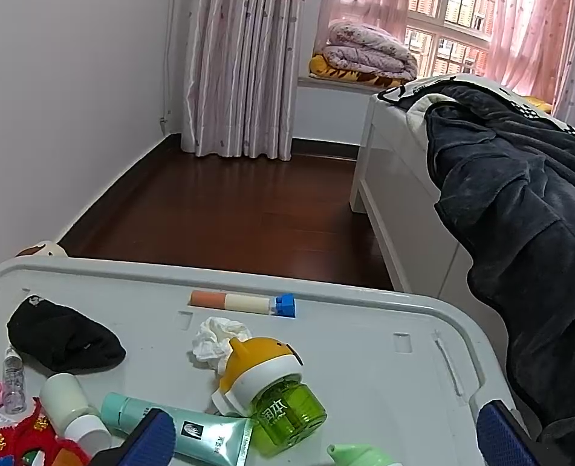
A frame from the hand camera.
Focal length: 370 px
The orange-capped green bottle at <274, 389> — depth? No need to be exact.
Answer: about 25 cm
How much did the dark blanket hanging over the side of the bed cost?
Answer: The photo doesn't show its price, so I can't tell.
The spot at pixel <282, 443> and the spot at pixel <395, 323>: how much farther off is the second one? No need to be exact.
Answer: about 14 cm
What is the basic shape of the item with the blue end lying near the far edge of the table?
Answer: A long, thin cylinder
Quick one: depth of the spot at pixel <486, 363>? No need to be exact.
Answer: about 32 cm
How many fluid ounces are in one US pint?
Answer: 16 fluid ounces
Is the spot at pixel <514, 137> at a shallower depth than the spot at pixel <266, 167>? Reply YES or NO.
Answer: YES
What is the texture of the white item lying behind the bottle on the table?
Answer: It is crumpled and wrinkled, like a scrunched-up tissue.
